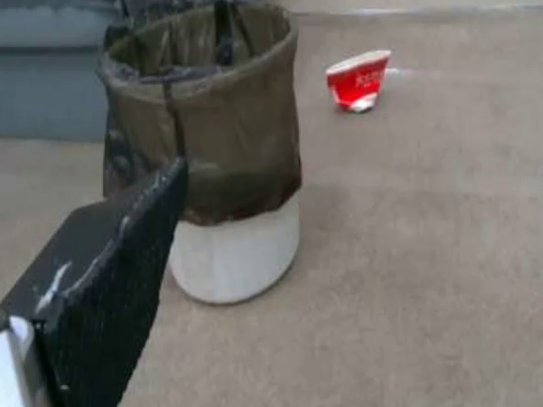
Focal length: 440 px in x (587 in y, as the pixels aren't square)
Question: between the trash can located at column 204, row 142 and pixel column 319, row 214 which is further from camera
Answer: The farther one is pixel column 319, row 214.

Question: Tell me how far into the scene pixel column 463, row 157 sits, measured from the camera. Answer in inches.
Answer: 29.8 in or so.

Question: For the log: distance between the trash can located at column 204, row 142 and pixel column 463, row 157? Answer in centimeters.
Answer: Estimated: 49.5 cm.

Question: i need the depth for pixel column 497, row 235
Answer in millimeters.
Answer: It's roughly 603 mm from the lens.

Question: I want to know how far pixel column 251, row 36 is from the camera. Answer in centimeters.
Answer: About 64.4 cm from the camera.

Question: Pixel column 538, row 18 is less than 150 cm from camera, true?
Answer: Yes

